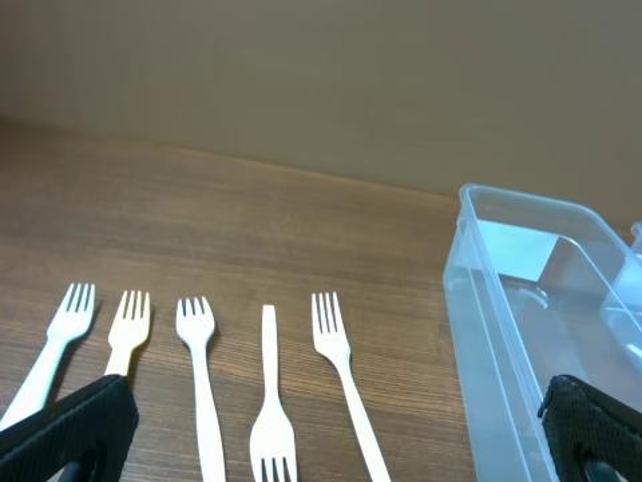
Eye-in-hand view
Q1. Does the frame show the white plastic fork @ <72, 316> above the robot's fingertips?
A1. yes

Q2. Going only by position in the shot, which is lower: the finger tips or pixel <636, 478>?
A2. pixel <636, 478>

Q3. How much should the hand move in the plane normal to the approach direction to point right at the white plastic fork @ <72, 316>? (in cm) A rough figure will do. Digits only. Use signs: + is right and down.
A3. [-20, 12]

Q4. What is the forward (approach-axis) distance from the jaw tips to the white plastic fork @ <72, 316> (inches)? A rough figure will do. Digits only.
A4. 7

